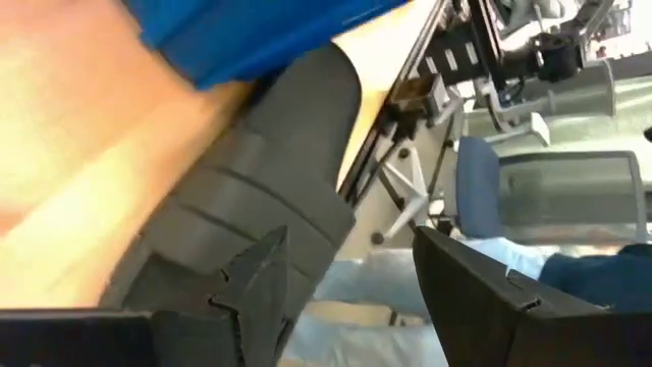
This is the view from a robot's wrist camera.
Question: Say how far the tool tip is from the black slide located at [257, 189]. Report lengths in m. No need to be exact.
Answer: 0.07 m

